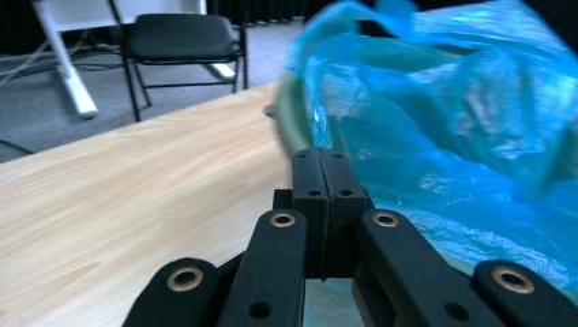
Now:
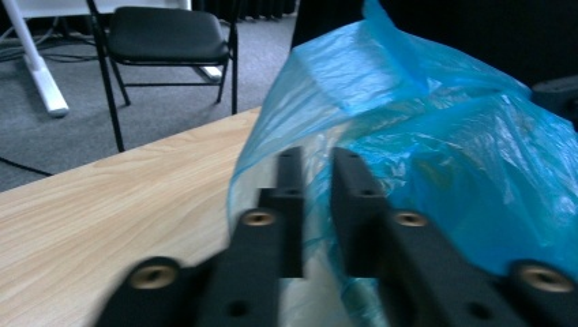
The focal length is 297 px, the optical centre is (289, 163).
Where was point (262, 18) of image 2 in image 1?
[274, 22]
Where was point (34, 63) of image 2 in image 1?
[67, 72]
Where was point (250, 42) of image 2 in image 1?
[262, 45]
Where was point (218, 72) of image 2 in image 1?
[232, 73]
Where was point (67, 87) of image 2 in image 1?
[95, 93]
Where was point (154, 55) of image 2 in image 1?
[171, 54]
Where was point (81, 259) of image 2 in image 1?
[107, 197]
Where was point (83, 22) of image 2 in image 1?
[109, 34]
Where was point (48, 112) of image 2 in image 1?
[79, 114]
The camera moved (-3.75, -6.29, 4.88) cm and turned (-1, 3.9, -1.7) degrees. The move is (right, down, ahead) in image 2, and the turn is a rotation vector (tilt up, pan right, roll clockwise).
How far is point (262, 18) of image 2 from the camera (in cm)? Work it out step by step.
Match in image 1: (274, 22)
Lens distortion: small
Without the rotation = (274, 22) rotated by (1, -3.9, 1.7) degrees = (258, 14)
Disparity in x = 258 - 262 = -4 px, too small to triangulate
Depth by eye ≈ 244.0 cm
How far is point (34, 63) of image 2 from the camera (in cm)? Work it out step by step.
Match in image 1: (67, 72)
Lens distortion: small
Without the rotation = (67, 72) rotated by (1, -3.9, 1.7) degrees = (35, 54)
Disparity in y = 54 - 63 = -9 px, too small to triangulate
Depth by eye ≈ 134.8 cm
